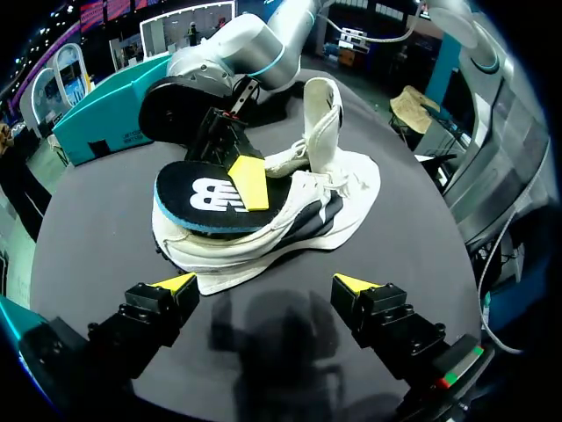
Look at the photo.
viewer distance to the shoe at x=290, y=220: 14.3 centimeters
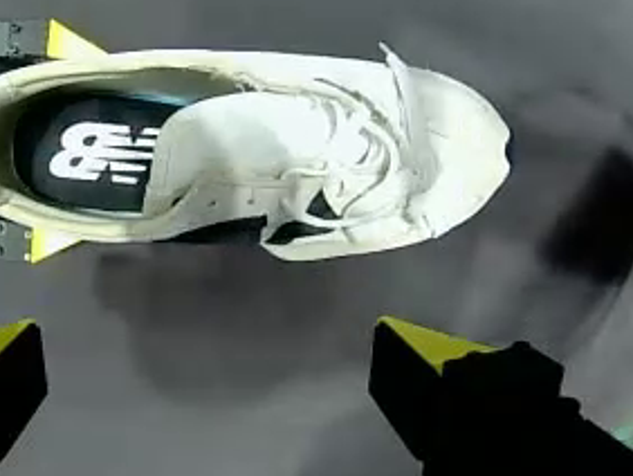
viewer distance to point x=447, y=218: 25.4 centimeters
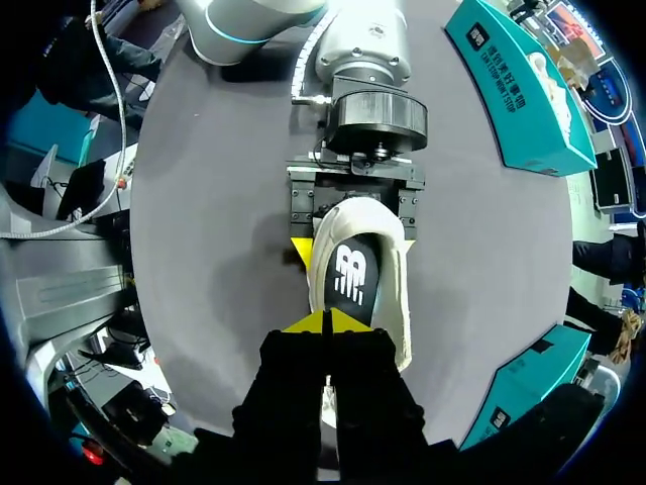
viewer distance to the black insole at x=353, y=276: 20.3 centimeters
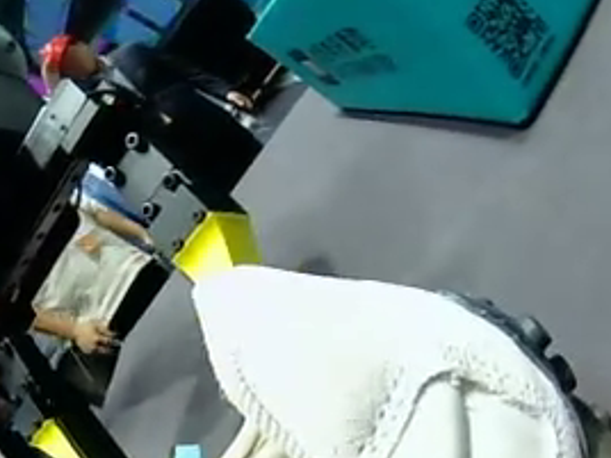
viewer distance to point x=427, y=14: 21.6 centimeters
